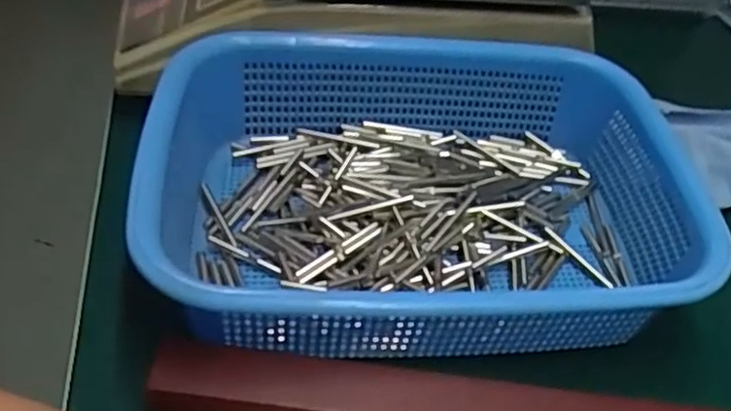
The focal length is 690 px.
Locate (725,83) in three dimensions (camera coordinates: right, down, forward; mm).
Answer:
(356, -121, 651)

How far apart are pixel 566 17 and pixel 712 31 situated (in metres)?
0.283

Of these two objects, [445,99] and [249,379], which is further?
[445,99]

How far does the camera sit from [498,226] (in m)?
0.407

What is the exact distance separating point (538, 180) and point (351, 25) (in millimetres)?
153

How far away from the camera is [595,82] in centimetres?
42.6

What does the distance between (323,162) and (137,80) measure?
12.3cm

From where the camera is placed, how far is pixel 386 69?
427mm

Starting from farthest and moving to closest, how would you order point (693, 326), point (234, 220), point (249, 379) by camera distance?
point (693, 326)
point (234, 220)
point (249, 379)

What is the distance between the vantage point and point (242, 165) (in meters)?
0.429

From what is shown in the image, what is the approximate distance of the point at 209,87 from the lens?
0.428 metres

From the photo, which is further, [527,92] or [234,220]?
[527,92]

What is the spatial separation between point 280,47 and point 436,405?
0.229 meters

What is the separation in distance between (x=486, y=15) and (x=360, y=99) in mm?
97

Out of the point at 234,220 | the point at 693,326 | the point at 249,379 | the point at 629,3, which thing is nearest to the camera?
the point at 249,379

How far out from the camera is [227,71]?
0.416 meters

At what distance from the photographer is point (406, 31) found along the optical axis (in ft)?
1.390

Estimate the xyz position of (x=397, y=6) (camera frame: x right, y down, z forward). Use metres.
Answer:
(0.020, -0.121, 0.415)

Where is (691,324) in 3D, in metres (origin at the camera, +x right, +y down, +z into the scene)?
(0.214, 0.077, 0.438)

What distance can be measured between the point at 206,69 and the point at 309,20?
0.068 metres

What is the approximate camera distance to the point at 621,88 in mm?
409

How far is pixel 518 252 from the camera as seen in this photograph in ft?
1.281
